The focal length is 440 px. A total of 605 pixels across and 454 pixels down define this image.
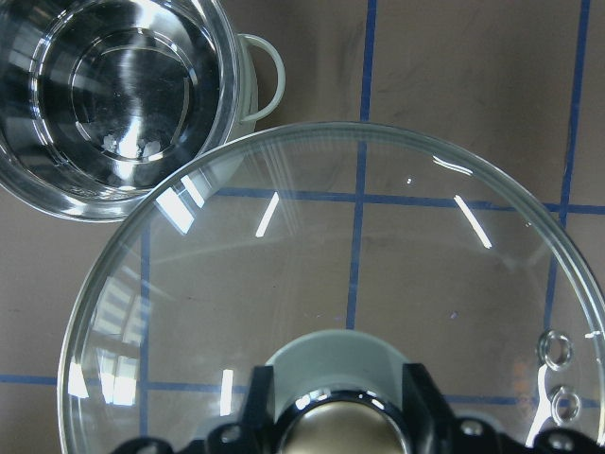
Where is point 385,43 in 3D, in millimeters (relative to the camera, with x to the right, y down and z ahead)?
(84, -197, 478)

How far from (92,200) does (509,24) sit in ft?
1.519

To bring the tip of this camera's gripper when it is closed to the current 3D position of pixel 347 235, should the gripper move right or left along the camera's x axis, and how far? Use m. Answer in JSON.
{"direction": "right", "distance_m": 0.033}

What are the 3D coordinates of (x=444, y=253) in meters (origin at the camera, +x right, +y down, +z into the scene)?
(0.152, 0.033, 0.488)

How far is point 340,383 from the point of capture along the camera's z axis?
0.451 ft

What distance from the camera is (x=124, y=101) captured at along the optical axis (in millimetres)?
446

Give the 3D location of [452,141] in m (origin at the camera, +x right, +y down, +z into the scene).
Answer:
(0.162, -0.093, 0.492)

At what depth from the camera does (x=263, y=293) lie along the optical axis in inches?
16.64

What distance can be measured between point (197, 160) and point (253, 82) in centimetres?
22.5

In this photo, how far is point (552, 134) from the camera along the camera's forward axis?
491mm

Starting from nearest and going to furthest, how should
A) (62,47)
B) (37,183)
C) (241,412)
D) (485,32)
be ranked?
(241,412) → (37,183) → (62,47) → (485,32)

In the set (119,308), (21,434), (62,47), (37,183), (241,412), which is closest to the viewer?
(241,412)

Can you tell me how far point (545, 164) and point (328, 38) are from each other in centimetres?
28.3

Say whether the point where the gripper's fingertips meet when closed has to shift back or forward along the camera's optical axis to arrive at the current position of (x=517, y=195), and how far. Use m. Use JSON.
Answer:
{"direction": "forward", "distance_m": 0.029}

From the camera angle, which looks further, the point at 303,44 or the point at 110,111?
the point at 303,44

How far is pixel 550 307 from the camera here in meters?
0.467

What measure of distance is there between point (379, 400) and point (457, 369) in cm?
41.0

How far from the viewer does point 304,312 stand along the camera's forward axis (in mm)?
484

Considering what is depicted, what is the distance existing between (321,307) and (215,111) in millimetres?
242

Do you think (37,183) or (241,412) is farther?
(37,183)

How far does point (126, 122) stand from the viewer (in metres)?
0.447

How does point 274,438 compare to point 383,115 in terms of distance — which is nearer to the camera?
point 274,438

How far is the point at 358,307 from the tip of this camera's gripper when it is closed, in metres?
0.357

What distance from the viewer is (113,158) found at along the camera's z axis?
44.5 centimetres

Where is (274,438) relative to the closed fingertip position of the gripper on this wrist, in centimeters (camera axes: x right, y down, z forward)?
(-2.1, 0.5, -2.7)

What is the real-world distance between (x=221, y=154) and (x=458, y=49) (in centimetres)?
38.0

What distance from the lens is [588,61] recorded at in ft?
1.581
